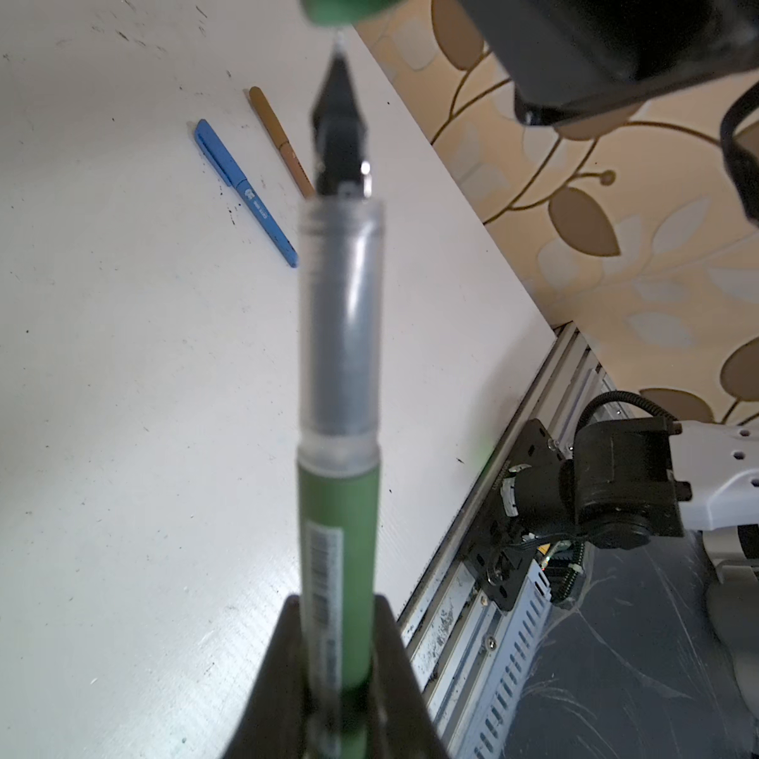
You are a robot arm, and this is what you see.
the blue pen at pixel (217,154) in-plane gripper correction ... Left 3.8 in; up 3.4 in
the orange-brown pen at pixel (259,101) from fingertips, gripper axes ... Left 2.7 in; up 5.0 in; forward 16.2 in
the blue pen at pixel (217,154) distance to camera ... 14.1 in
